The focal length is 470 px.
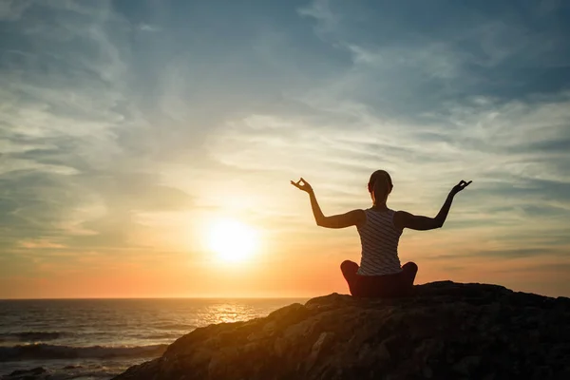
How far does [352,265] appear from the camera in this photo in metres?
8.10

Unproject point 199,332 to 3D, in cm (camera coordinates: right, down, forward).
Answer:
(-150, 248, 822)

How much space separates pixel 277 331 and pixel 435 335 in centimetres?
236

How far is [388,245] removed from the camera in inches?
293

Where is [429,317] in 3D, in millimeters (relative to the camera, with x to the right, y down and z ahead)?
(1848, 1630, 6004)

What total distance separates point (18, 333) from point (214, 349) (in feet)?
202

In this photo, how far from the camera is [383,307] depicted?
7070 mm

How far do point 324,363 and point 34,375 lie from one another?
51.4 ft

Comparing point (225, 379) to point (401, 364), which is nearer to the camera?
point (401, 364)

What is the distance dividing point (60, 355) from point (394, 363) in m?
37.8

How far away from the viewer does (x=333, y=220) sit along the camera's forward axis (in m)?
7.53

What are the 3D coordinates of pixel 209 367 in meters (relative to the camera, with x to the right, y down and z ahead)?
(-1.11, 2.60, 6.91)

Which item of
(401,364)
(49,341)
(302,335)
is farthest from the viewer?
(49,341)

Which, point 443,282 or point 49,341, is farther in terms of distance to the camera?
point 49,341

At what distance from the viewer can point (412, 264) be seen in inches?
306

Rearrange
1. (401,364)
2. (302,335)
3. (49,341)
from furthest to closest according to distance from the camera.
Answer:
1. (49,341)
2. (302,335)
3. (401,364)

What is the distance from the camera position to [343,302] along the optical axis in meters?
7.83

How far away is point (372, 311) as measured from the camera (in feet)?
21.7

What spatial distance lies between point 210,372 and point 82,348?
123 ft

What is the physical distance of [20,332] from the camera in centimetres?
6081

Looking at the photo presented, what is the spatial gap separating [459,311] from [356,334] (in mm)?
1385

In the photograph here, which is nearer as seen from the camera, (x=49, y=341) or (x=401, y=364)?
(x=401, y=364)

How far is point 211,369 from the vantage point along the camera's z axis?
22.5 ft
